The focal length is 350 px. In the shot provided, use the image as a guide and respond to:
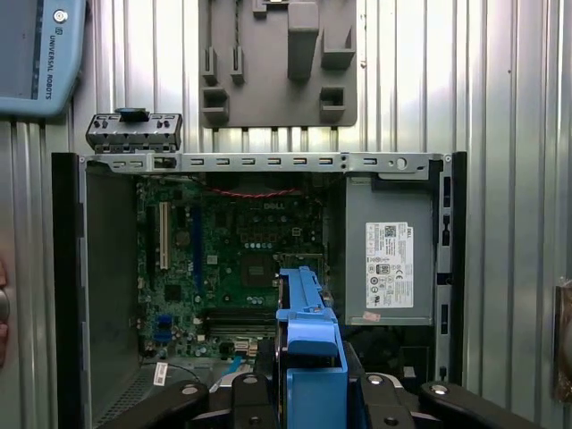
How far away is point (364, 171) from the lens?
302 mm

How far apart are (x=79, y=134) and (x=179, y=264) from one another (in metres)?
0.227

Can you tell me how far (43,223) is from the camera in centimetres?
48.4

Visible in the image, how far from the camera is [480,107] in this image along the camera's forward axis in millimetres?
470

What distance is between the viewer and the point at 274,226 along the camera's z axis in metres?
0.458

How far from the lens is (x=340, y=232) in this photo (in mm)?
345

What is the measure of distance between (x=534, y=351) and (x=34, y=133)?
748 millimetres

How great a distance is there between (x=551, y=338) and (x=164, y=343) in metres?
0.525

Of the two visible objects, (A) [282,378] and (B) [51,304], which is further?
(B) [51,304]

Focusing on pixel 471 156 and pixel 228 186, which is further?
pixel 471 156

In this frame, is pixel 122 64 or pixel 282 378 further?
pixel 122 64

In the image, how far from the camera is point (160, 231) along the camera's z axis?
44.8 centimetres

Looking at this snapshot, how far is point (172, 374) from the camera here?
44.8 centimetres

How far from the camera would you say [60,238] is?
12.07 inches

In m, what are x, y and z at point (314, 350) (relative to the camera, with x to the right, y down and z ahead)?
(0.009, 0.044, 0.118)

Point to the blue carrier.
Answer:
(308, 343)

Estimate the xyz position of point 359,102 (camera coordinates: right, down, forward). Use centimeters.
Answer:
(9.9, -15.7, 47.3)

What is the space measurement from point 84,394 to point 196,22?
0.455m
